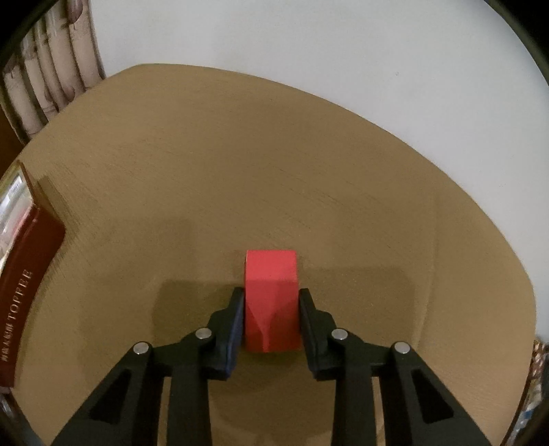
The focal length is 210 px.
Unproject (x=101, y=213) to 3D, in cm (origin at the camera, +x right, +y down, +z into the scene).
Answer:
(-15.1, -2.0, 14.4)

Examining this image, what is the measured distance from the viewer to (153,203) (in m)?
0.153

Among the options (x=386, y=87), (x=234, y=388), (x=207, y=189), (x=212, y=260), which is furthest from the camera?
(x=386, y=87)

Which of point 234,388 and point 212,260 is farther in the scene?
point 212,260

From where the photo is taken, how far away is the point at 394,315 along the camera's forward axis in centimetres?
12.9

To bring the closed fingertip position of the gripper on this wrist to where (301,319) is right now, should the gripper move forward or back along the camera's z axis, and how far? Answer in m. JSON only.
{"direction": "back", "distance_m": 0.026}

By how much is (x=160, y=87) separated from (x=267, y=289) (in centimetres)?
35.6

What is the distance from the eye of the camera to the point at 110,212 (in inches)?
5.74

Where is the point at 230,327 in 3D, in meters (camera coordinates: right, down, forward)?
(-0.018, 0.040, 0.085)

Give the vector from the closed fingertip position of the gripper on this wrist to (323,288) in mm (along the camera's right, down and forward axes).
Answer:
(35, -1, 6)

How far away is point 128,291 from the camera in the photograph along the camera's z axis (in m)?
0.121

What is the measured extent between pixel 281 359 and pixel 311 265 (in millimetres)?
66

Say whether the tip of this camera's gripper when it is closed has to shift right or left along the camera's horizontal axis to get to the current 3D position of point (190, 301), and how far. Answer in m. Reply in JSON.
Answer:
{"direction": "left", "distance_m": 0.052}

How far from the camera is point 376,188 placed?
18.1 cm

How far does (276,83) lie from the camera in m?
0.265

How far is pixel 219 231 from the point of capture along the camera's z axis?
0.148 metres

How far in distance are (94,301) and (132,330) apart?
0.141 feet

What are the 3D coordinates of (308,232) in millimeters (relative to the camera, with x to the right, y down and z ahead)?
(28, -2, 153)

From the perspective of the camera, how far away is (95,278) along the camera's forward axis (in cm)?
12.0

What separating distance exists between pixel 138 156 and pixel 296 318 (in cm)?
20.8

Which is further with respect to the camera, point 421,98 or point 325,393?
point 421,98

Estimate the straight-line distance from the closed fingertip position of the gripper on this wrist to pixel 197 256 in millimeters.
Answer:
56

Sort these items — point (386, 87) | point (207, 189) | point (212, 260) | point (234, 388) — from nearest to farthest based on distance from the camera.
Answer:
point (234, 388)
point (212, 260)
point (207, 189)
point (386, 87)

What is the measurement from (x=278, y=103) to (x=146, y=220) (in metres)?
0.212

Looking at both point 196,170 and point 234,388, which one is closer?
point 234,388

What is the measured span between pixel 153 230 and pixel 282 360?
0.128 m

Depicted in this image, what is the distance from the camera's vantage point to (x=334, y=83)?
23.4 cm
